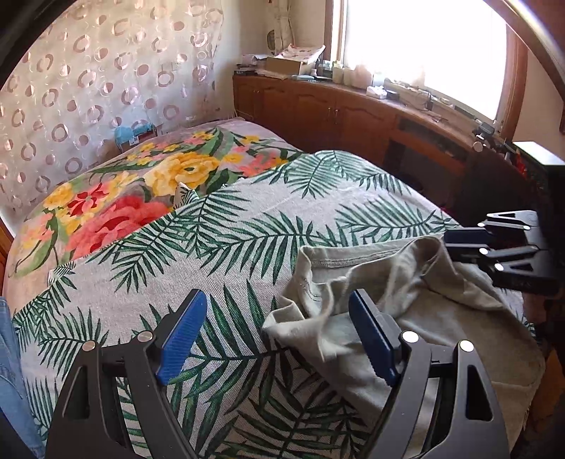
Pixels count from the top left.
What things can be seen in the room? There is a bed with a leafy bedspread, a flowery blanket, a grey-green cloth, a wooden cabinet with clutter on top, a window, a pale curtain with rings on it, and black gripper parts.
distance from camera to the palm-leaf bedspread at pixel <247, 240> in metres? 0.179 meters, roughly.
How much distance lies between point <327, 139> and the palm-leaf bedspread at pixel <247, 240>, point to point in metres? Roughly 1.298 meters.
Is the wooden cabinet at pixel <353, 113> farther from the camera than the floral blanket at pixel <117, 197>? yes
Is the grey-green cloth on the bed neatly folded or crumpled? It is crumpled and bunched up.
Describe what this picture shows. A bedroom is seen from a gripper-mounted camera, with a crumpled grey-green cloth lying on a leaf-patterned bedspread and a wooden cabinet under a bright window.
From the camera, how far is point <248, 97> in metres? Its depth is about 1.525 meters.
